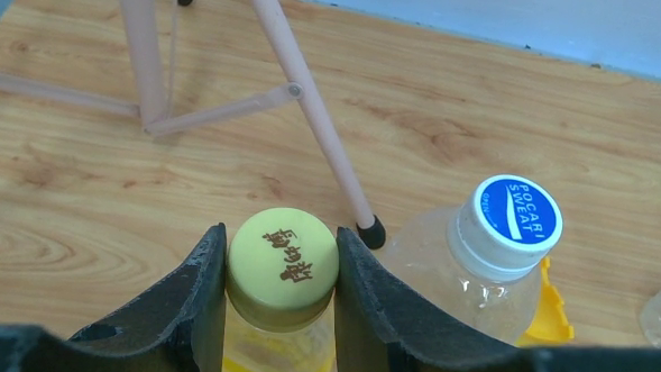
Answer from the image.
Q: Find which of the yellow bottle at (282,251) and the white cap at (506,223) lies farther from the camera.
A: The white cap.
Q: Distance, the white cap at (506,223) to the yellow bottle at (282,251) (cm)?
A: ~7.5 cm.
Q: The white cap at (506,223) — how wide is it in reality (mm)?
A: ~28 mm.
